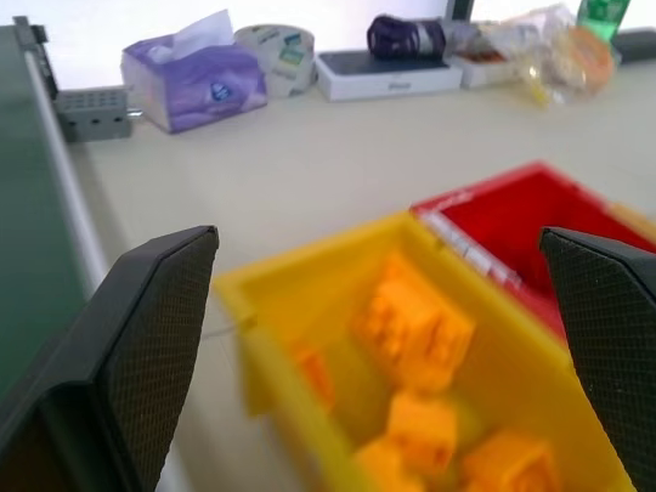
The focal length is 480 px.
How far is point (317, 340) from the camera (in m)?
0.264
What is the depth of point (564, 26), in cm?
65.2
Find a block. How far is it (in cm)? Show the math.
Location: (512, 462)
Edge pixels: (463, 461), (554, 461)
Apparent span = 554 - 463 = 91 px
Actual span ≈ 4.0 cm
Depth = focal length * actual span / apparent span = 480 * 4.0 / 91 = 21.1 cm
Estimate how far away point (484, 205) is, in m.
0.301
